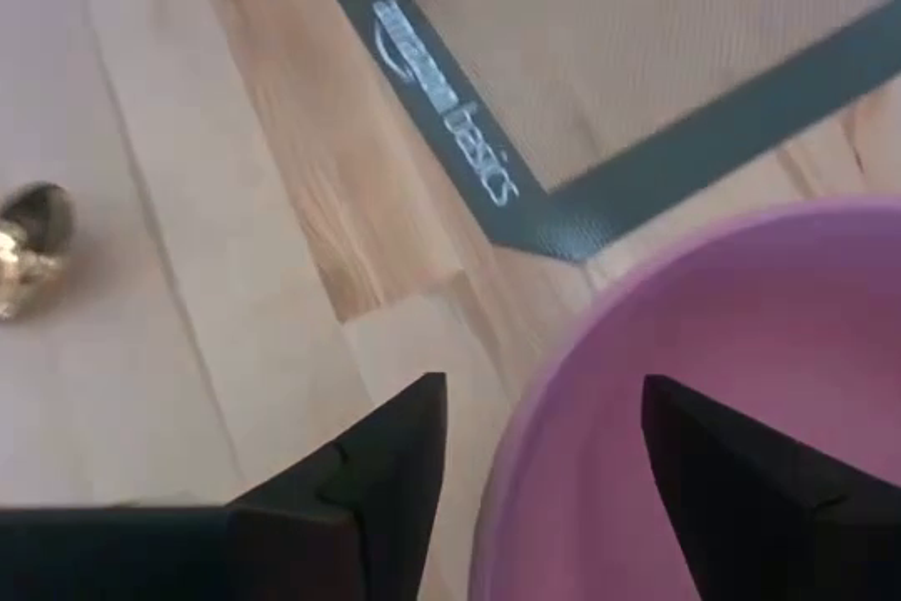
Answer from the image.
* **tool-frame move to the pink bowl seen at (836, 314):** right: 8.1 centimetres, up: 0.3 centimetres, forward: 3.8 centimetres
